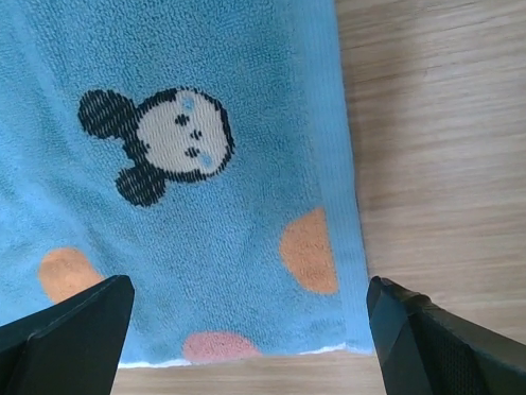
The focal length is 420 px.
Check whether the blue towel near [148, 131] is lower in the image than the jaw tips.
No.

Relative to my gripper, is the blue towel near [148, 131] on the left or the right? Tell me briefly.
Easy: left.

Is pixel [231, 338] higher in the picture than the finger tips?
No.

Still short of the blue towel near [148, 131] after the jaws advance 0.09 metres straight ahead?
No

